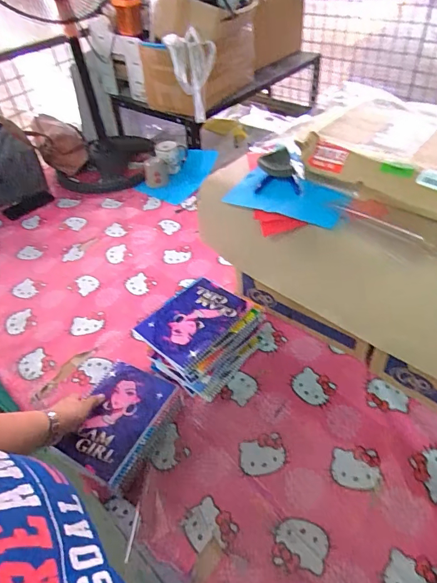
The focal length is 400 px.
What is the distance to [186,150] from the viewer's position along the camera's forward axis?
57.21 inches

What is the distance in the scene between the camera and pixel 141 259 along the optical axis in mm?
1136

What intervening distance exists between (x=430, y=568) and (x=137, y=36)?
1534 millimetres

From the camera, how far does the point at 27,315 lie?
3.247 feet

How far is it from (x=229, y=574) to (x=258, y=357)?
0.397 m

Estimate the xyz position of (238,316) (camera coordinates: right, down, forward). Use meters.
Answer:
(0.039, 0.049, 0.799)

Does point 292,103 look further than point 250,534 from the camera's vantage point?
Yes

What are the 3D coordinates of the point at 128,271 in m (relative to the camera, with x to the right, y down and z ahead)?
(-0.246, -0.055, 1.091)

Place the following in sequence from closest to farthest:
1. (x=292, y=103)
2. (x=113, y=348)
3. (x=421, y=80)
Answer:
(x=113, y=348) → (x=421, y=80) → (x=292, y=103)

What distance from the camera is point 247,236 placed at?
2.458ft

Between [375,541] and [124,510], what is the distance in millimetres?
391

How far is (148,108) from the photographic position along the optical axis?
1522 mm

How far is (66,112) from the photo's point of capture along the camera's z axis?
1.612 metres

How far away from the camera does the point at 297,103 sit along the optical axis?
2.097 meters

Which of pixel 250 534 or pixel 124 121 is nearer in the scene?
pixel 250 534

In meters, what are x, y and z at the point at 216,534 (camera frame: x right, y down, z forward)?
(-0.003, 0.380, 0.629)

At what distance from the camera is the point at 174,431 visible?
0.754 metres

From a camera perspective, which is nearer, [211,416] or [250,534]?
[250,534]

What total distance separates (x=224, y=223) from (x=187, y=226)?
43.6 centimetres

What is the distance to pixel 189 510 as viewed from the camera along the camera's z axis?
65.4 cm

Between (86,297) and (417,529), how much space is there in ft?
2.751

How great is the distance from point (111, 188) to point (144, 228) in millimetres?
268

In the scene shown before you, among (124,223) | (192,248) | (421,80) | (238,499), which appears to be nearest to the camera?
(238,499)
